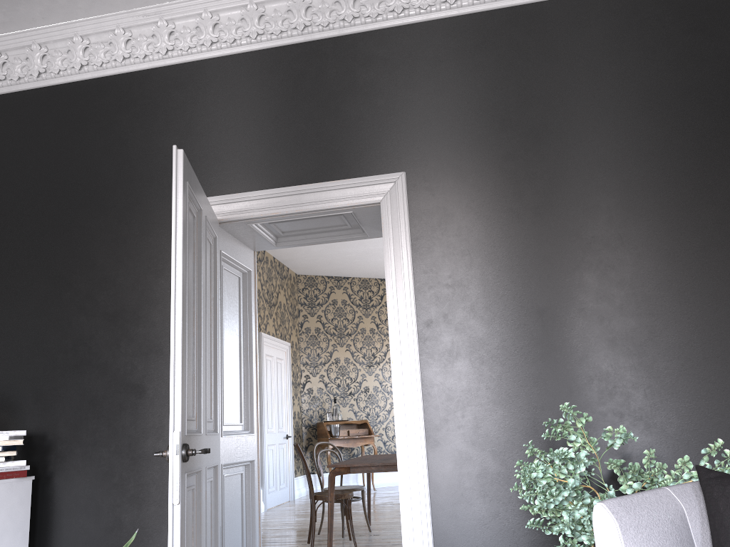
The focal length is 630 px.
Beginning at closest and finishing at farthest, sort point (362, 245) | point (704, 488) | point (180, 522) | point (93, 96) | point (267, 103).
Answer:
point (704, 488) < point (180, 522) < point (267, 103) < point (93, 96) < point (362, 245)

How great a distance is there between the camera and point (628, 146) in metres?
3.56

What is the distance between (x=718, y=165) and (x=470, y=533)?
239cm

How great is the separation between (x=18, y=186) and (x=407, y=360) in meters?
2.93

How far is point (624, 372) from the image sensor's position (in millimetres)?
3319

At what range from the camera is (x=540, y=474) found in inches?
96.5

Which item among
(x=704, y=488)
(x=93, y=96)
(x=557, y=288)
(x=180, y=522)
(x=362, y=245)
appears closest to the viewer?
(x=704, y=488)

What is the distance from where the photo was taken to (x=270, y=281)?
33.4ft

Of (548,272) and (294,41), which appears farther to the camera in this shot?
(294,41)

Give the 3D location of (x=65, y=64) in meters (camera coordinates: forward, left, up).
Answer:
(4.42, 2.10, 1.55)

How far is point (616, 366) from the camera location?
3.33 meters

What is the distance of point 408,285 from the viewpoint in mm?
3612

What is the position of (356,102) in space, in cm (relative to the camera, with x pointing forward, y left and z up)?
(395, 6, 115)

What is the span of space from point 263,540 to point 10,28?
5.04m

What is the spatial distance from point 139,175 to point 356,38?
167cm

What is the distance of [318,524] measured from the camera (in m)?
7.30

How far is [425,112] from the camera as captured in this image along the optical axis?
12.6ft

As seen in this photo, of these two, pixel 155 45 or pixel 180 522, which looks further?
pixel 155 45

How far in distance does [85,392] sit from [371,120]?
244cm

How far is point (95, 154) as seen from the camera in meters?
4.25

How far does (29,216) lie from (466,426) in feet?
10.4

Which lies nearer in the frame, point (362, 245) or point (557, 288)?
point (557, 288)

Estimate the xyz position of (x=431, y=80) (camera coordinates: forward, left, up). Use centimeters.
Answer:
(388, -41, 127)
